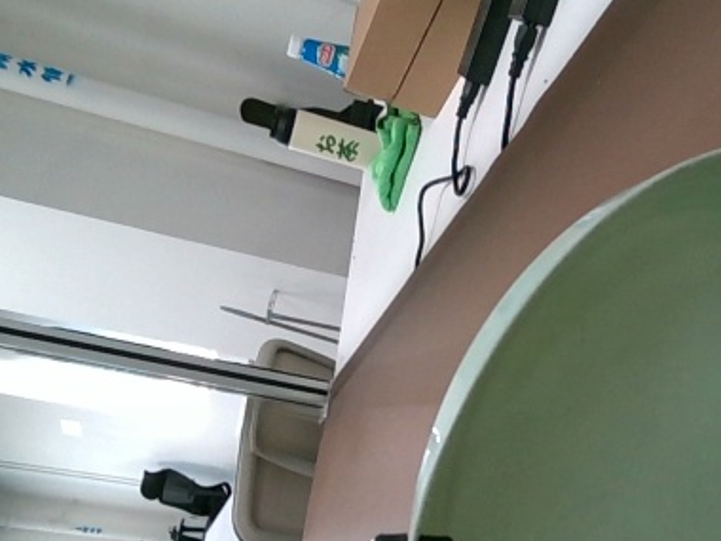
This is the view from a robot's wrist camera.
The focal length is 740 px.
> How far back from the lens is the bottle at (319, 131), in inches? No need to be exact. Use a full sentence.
From the viewpoint of this photo, the bottle at (319, 131) is 47 in away.
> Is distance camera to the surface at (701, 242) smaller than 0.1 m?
no
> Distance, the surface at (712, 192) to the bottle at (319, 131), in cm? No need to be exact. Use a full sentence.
A string stretched from the surface at (712, 192) to the bottle at (319, 131) would measure 107 cm.
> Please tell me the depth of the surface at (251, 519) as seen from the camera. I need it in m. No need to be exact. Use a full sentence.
The distance between the lens and the surface at (251, 519) is 1.30 m.
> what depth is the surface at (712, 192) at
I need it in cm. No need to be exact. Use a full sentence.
Relative to the camera, the surface at (712, 192) sits at a depth of 16 cm.
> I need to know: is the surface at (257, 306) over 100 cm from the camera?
yes
